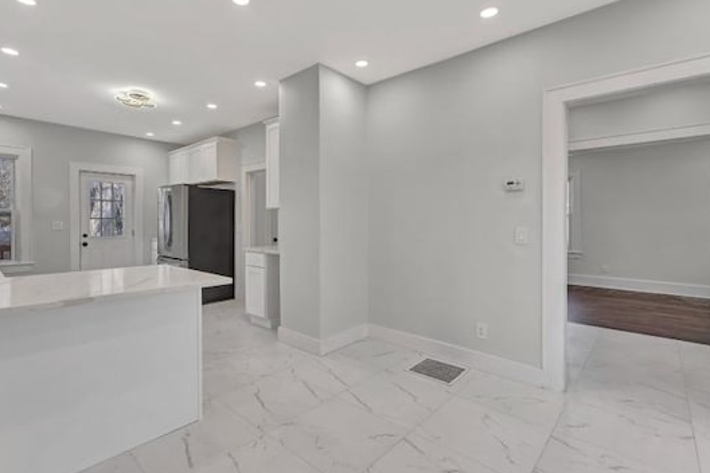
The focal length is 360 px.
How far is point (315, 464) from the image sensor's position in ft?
5.99

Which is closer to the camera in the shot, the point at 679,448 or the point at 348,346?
the point at 679,448

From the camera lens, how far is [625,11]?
2.41 m

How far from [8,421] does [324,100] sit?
2.97 meters

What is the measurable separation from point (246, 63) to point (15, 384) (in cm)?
282

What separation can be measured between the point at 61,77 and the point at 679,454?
544 centimetres

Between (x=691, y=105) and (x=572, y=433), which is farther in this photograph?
(x=691, y=105)

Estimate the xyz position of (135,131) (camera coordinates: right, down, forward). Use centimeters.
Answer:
(-340, -163, 527)

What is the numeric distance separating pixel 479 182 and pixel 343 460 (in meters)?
2.25

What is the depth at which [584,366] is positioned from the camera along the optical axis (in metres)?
3.20

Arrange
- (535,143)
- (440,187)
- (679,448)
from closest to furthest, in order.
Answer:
(679,448)
(535,143)
(440,187)

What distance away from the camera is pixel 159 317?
1.96m

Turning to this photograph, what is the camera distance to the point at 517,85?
282cm

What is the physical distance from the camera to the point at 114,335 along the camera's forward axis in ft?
5.87

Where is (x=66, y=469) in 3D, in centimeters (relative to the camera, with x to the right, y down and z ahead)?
(-137, 110, 163)

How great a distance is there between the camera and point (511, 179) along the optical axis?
113 inches

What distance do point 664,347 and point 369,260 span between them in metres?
2.94

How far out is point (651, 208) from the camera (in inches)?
251

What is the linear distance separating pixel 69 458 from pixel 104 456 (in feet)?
0.51

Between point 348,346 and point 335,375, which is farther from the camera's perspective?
point 348,346

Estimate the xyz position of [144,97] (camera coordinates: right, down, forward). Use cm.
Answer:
(-226, -149, 365)

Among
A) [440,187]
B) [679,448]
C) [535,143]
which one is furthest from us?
[440,187]

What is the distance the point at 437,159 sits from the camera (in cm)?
327
